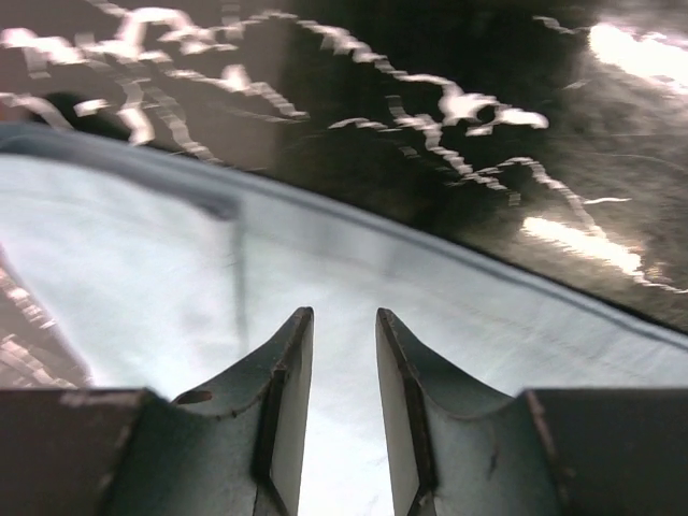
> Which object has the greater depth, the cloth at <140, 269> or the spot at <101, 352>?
The spot at <101, 352>
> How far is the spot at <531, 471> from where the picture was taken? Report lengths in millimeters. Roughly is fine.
Roughly 34 mm
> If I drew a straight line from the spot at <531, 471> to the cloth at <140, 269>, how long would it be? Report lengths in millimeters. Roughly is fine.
Roughly 196 mm
